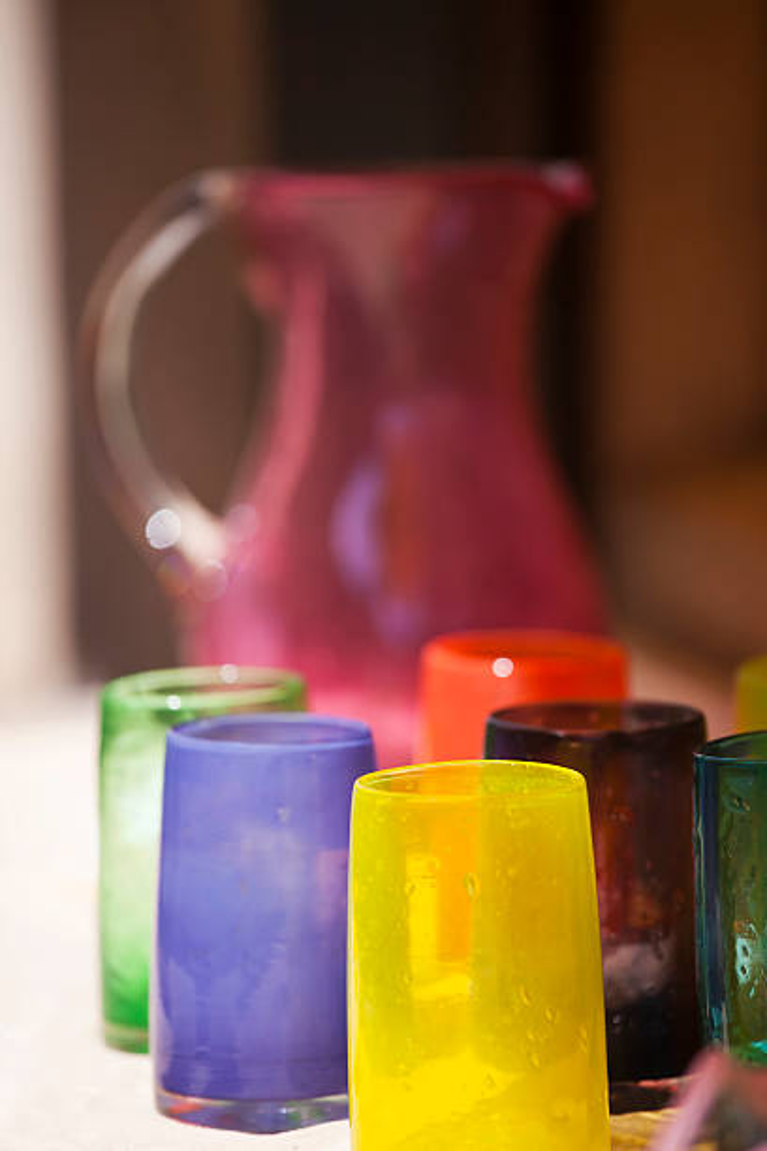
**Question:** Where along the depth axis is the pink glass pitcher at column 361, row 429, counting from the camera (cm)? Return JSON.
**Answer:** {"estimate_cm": 122.4}

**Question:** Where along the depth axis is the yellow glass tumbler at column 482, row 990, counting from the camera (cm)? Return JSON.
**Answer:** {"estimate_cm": 77.1}

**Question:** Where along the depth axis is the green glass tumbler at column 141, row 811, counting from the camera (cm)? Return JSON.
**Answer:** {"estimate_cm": 95.6}

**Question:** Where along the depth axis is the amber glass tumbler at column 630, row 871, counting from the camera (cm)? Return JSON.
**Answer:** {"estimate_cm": 85.3}

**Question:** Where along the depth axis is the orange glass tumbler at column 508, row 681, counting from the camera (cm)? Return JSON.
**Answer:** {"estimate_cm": 98.8}

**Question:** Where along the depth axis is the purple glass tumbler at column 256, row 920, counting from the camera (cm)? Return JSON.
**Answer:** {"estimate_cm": 85.1}

